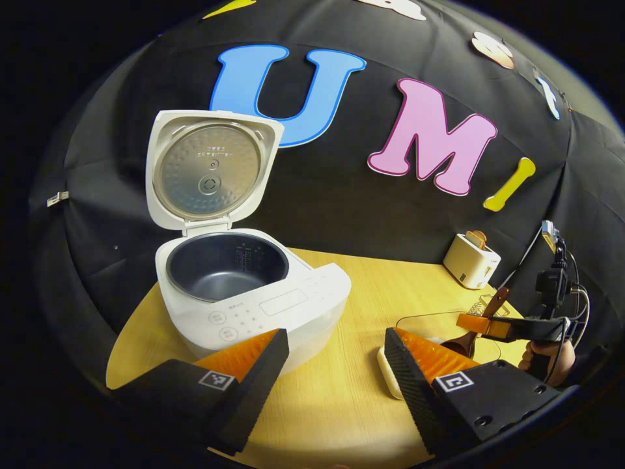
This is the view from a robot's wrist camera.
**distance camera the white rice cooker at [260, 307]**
About 0.191 m.

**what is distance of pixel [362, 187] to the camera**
Approximately 0.509 m.

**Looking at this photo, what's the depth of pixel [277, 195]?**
Looks like 0.519 m.

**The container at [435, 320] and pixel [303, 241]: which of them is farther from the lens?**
Pixel [303, 241].

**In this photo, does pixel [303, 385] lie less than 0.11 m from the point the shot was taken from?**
no

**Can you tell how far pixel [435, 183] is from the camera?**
Its depth is about 0.492 m.

